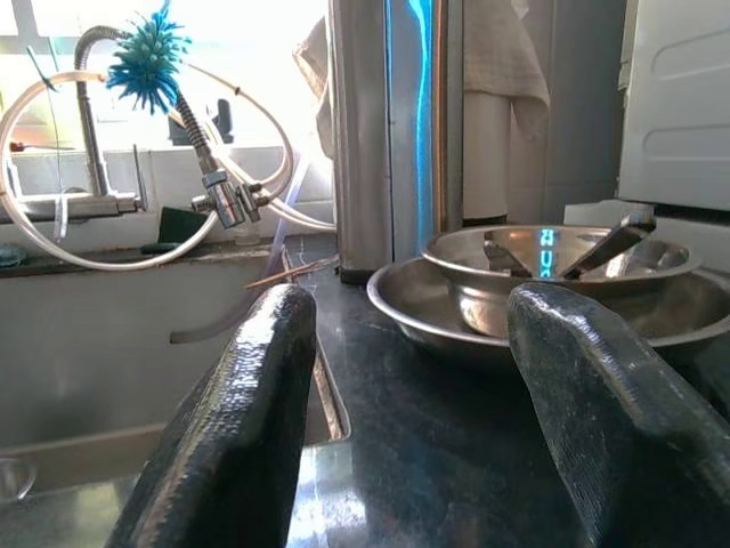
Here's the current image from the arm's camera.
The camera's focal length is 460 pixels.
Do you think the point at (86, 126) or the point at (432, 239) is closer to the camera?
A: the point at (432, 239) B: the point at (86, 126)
A
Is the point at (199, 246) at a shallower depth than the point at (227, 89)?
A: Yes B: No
B
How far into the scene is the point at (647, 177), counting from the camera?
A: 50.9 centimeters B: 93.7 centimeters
A
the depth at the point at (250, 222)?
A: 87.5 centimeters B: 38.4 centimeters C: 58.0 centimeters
C
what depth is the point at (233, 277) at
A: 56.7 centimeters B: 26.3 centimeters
A
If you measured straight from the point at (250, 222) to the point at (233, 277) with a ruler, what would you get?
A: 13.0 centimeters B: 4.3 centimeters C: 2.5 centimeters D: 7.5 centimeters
D
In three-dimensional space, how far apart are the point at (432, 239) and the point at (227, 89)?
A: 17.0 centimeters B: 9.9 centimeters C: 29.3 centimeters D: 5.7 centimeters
C
